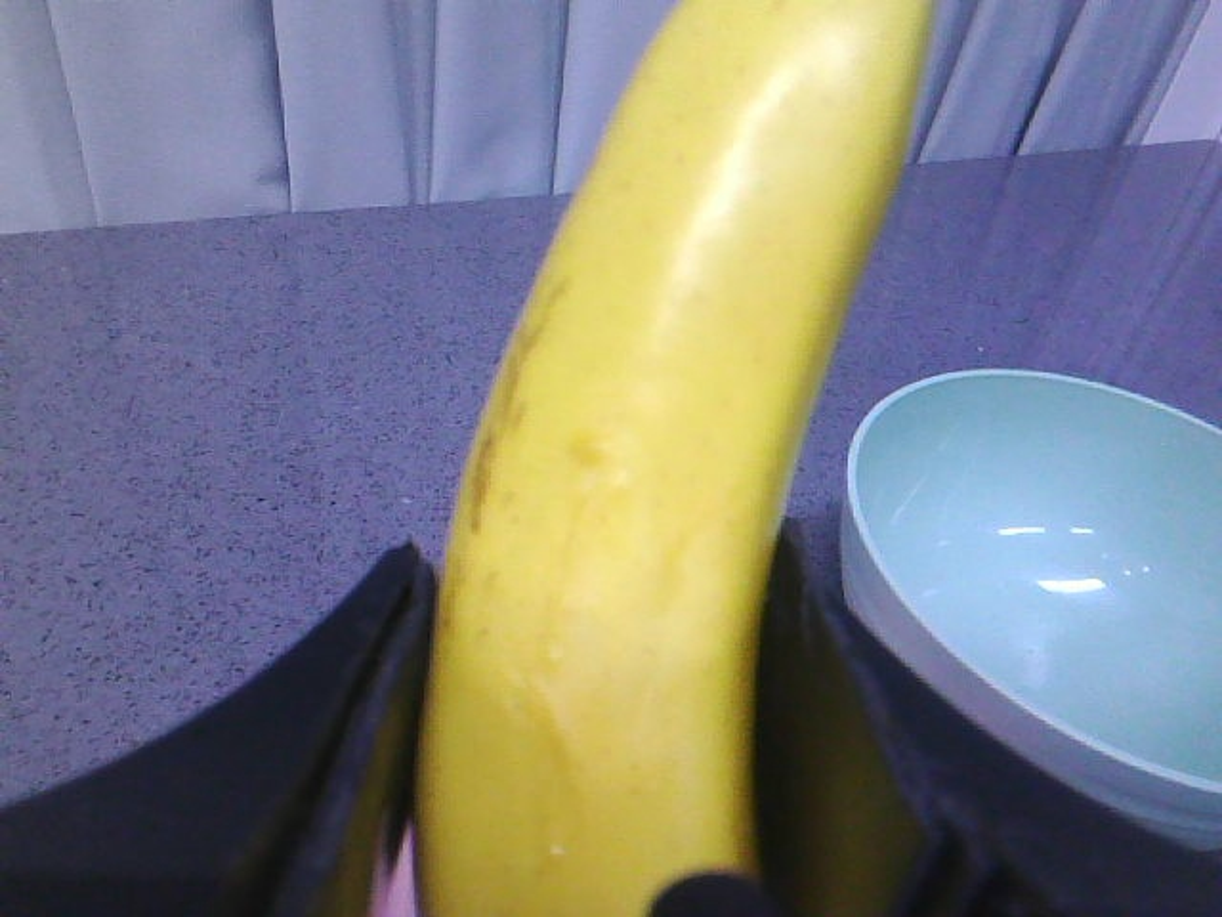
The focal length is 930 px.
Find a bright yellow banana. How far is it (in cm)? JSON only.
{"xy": [587, 736], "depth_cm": 9.1}
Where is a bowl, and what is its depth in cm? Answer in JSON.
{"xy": [1033, 516], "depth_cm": 42.0}
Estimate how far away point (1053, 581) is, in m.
0.418
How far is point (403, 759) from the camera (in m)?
0.097
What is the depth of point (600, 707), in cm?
9.2
